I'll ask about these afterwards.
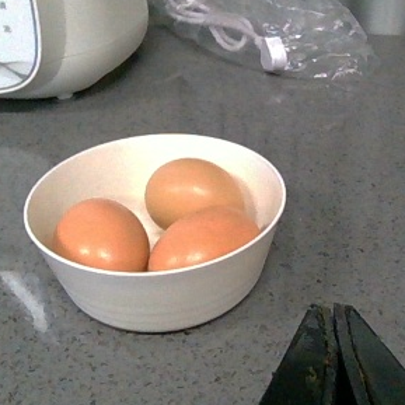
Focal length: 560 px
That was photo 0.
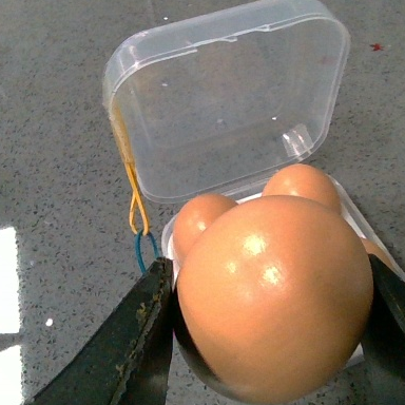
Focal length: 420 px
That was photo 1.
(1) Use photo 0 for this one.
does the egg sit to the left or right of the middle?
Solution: left
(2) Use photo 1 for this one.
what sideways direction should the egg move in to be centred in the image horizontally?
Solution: left
